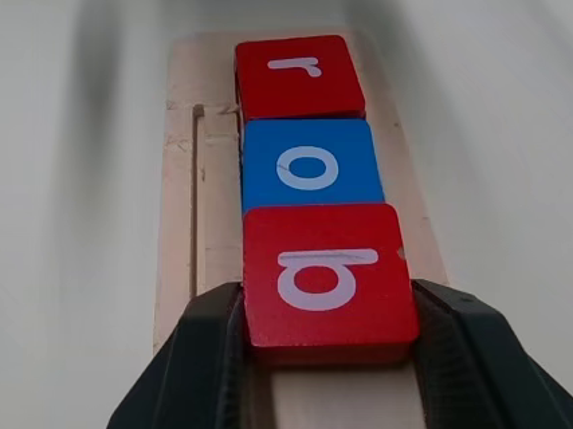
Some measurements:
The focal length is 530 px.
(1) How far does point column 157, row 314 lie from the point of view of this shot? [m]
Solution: The depth is 0.108m.
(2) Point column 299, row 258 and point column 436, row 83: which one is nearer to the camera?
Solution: Point column 299, row 258 is nearer the lens.
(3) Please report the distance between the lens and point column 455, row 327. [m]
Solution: That's 0.078m.
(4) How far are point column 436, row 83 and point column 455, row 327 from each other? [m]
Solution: Somewhere around 0.108m.
